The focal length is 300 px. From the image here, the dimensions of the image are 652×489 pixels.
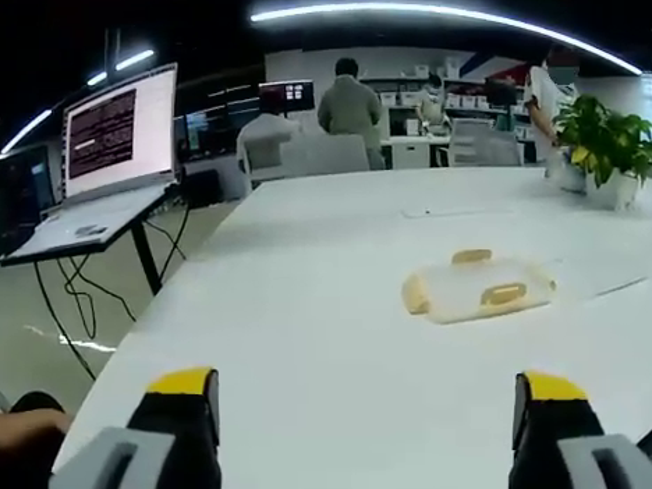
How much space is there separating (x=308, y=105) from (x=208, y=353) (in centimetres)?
340.7

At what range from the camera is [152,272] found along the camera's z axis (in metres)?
0.659

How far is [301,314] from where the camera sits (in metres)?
0.348

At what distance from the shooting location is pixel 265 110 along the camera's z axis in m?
2.407

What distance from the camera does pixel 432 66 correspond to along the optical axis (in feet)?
16.393

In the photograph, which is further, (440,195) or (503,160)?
(503,160)

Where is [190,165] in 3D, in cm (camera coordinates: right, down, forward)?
(-223.4, -124.4, 428.6)

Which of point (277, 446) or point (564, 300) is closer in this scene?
point (277, 446)

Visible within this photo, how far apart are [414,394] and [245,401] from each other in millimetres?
148

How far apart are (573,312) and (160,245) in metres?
3.594

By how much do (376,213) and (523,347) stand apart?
1.571 ft

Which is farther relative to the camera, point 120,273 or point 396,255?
point 120,273

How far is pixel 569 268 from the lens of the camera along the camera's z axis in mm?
337

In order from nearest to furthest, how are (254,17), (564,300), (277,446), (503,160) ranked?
(277,446), (564,300), (503,160), (254,17)

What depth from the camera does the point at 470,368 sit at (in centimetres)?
22.8

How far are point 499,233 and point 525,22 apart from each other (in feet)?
16.836

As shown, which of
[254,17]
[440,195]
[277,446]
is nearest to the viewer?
[277,446]

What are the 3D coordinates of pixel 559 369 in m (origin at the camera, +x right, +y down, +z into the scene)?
(0.210, 0.121, 0.190)

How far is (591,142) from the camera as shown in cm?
50.6

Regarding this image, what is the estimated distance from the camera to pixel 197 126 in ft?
14.927

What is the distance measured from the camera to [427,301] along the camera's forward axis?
0.312 m

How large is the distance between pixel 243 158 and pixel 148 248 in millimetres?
1836

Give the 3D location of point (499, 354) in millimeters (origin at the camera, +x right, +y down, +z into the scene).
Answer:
(163, 109, 233)
